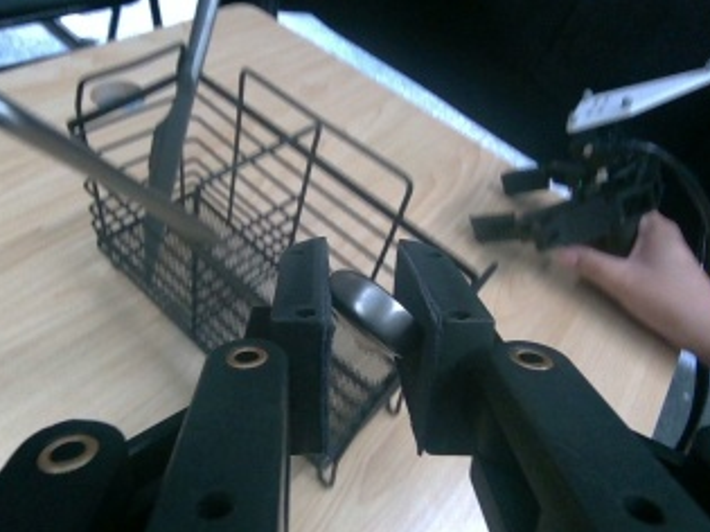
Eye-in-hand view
How far away does point (336, 122) sit from the point where this was shot?
Options: 38.9 in | 19.5 in
19.5 in
In terms of distance from the camera, by what margin does point (370, 447) exceed the metal spoon near (377, 309)?
Options: 8.2 in | 13.3 in | 35.0 in | 21.6 in
8.2 in
Depth estimate for point (469, 48), please.
Options: 11.8 in | 5.7 in | 24.6 in | 50.9 in
50.9 in
Between point (370, 447) and the metal spoon near (377, 309), what's the distance?
Options: 9.1 in | 4.2 in
9.1 in
What's the depth of point (487, 107) in this frame?
Options: 23.5 in | 53.0 in | 35.3 in | 15.6 in
53.0 in
Please verify whether the lens is less than 29 in from point (508, 337).
Options: No | Yes
Yes
Find out if point (537, 30) is farther than 90 in from the camera
Options: No | Yes
No
What's the distance between point (537, 30) and point (336, 122)?
Options: 35.6 in | 23.1 in
35.6 in
